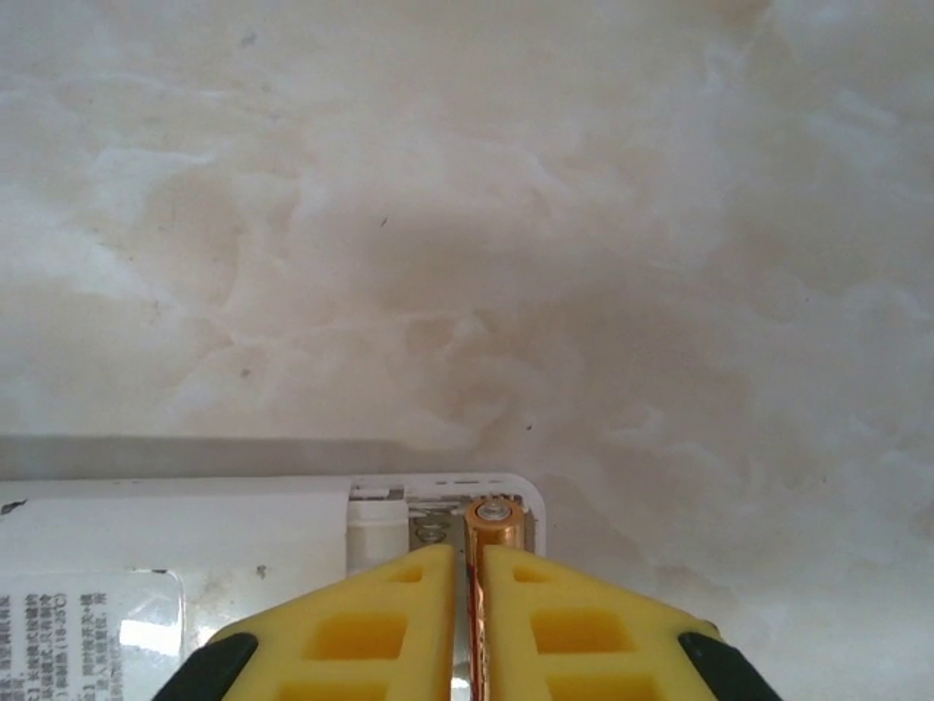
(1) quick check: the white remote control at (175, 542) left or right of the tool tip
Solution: Left
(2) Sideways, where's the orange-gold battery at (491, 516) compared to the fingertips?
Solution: Right 0.3 centimetres
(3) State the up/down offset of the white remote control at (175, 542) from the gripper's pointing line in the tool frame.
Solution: Up 0.4 centimetres
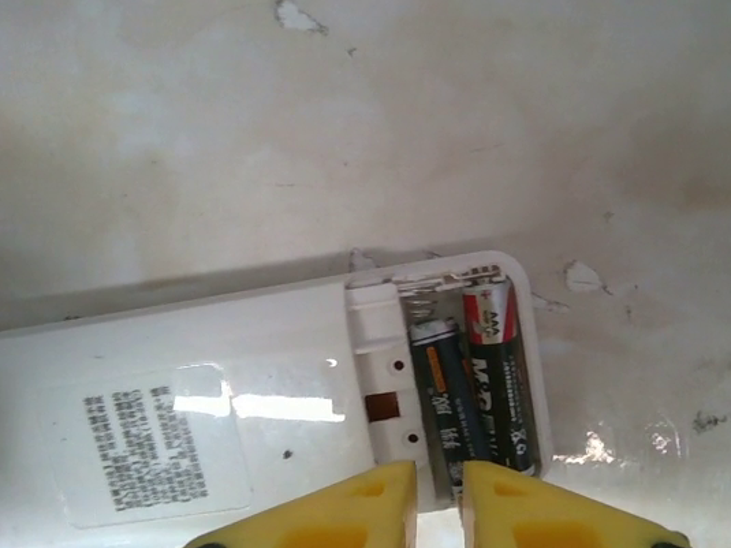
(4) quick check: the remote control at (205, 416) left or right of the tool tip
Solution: Left
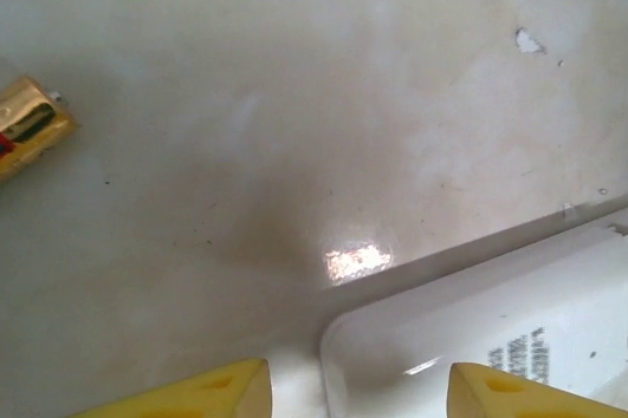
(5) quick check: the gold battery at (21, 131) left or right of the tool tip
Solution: Left
